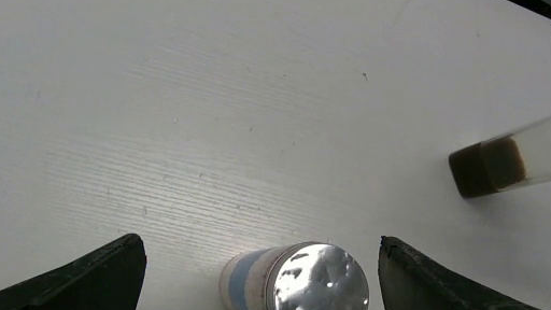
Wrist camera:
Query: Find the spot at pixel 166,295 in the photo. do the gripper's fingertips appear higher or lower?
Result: In the photo, the gripper's fingertips appear higher than the spot at pixel 166,295.
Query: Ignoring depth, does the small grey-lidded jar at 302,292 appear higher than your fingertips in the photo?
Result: No.
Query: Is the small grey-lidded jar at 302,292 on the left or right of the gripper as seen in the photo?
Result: From what I can see, right.
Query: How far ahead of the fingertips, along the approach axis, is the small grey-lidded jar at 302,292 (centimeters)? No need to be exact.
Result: Close to 2 cm.
